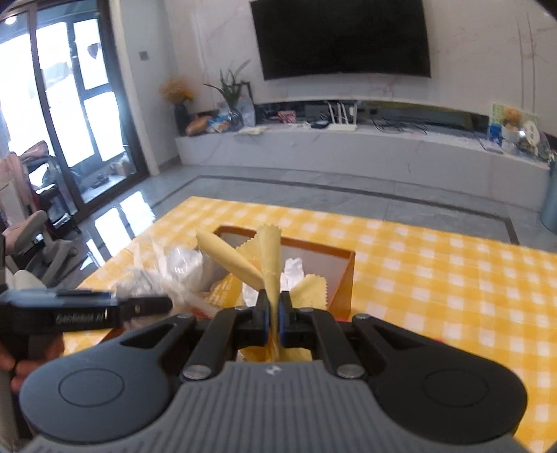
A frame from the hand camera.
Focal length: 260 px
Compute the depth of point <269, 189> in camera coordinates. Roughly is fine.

1.6 m.

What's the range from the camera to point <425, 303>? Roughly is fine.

0.3 m.

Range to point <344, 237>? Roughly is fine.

0.5 m.

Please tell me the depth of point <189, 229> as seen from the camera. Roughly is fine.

0.6 m.

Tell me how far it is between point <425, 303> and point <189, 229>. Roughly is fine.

0.5 m.

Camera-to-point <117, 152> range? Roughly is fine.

2.6 m.

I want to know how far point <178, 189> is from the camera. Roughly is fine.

1.9 m.

